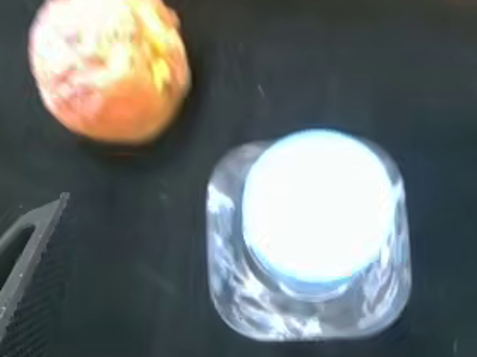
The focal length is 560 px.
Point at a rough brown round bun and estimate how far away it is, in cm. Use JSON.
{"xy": [107, 47], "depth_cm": 24.8}
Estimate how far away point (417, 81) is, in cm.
28.7
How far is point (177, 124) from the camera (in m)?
0.30
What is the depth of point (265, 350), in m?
0.28
